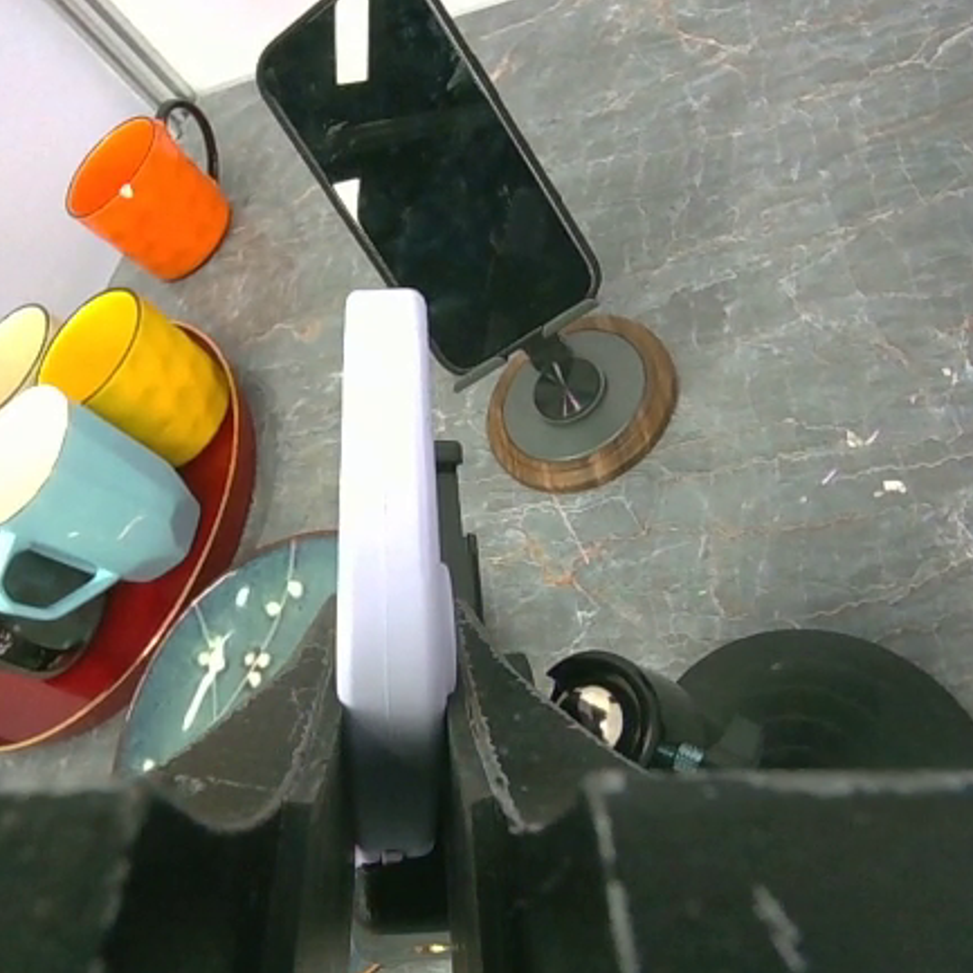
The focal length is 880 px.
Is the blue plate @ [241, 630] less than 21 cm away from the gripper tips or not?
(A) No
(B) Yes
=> (A) No
